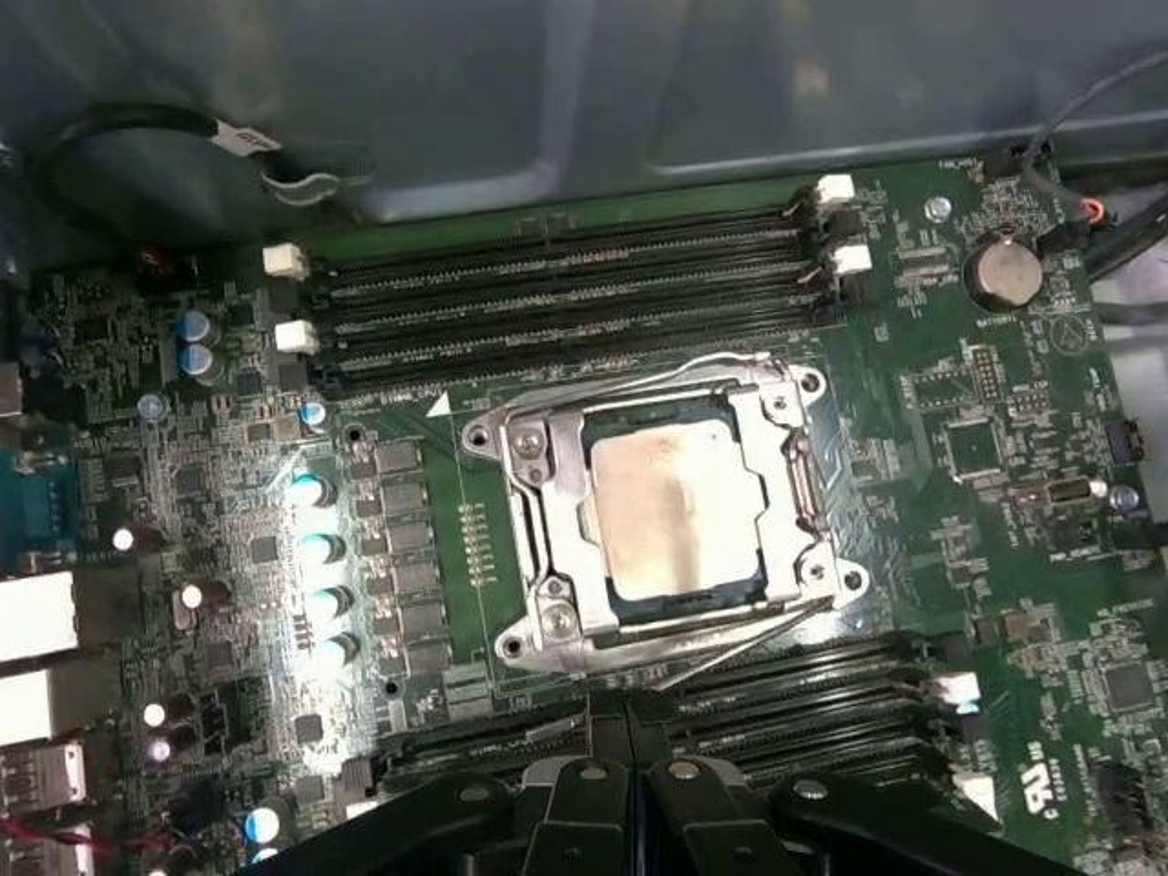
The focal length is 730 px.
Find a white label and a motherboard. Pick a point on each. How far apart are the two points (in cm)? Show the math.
White label: at (241, 141), depth ~ 15.6 cm
Motherboard: at (354, 497), depth ~ 18.9 cm
Difference in the image plane ~ 8.1 cm
Depth difference = 18.9 - 15.6 = 3.3 cm
Distance = sqrt(difference in the image plane**2 + depth difference**2) = sqrt(8.1**2 + 3.3**2) = 8.7 cm
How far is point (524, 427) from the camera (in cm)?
19.1
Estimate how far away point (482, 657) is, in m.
0.186
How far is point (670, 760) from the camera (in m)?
0.118
